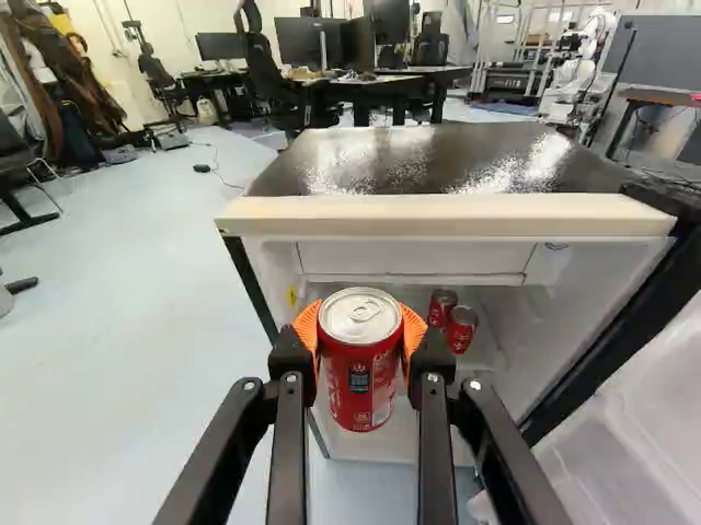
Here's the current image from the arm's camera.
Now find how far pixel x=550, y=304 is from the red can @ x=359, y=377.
roughly 0.371m
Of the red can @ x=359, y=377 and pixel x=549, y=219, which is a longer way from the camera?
pixel x=549, y=219
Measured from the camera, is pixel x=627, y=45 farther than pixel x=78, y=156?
no
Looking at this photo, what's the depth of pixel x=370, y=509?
roughly 0.691m
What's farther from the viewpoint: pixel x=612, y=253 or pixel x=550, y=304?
pixel x=550, y=304
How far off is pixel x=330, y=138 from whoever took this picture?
roughly 0.474m
